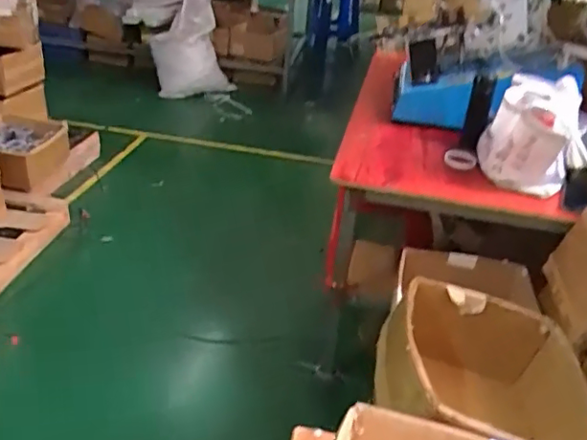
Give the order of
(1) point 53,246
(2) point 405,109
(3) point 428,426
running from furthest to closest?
1. (1) point 53,246
2. (2) point 405,109
3. (3) point 428,426

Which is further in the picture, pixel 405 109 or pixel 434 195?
pixel 405 109

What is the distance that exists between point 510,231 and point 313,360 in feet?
2.374

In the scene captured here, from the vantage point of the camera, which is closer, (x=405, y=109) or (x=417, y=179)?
(x=417, y=179)

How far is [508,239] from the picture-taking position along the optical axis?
1.700m

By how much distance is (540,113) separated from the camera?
4.612 ft

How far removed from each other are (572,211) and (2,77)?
2128 mm

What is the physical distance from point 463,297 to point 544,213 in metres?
0.498

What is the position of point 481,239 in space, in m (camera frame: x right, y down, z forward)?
(0.557, 0.058, 1.728)

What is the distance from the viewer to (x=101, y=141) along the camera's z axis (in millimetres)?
2729

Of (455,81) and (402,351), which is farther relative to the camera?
(455,81)

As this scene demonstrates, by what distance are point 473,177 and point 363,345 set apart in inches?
24.01

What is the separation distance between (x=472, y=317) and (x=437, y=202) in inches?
17.04

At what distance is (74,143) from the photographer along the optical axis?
8.777ft

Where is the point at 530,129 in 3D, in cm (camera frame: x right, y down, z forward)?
(55.9, -21.3, 136.9)

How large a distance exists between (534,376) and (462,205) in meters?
0.483

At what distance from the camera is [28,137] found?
2.348 metres

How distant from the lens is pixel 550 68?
5.213 ft

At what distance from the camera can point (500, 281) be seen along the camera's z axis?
1.436 meters

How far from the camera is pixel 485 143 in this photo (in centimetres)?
145.0

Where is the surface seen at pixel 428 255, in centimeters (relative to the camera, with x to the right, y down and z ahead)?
(33.3, 8.9, 143.6)

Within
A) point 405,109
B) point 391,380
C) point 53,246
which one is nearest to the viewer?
point 391,380

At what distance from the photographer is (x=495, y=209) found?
1474 millimetres
